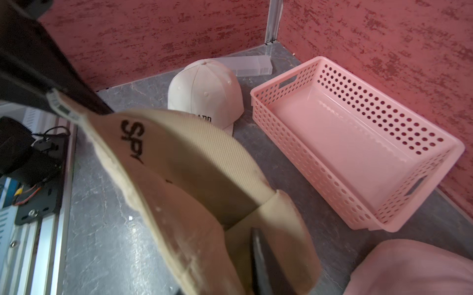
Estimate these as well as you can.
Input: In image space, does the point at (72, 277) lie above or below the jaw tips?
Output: below
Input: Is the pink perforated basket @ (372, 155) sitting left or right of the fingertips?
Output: right
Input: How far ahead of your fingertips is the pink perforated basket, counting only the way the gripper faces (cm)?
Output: about 27.3 centimetres
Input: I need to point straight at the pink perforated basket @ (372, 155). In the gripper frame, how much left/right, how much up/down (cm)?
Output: right 31.9 centimetres / down 10.5 centimetres
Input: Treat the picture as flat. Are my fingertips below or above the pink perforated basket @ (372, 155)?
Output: below
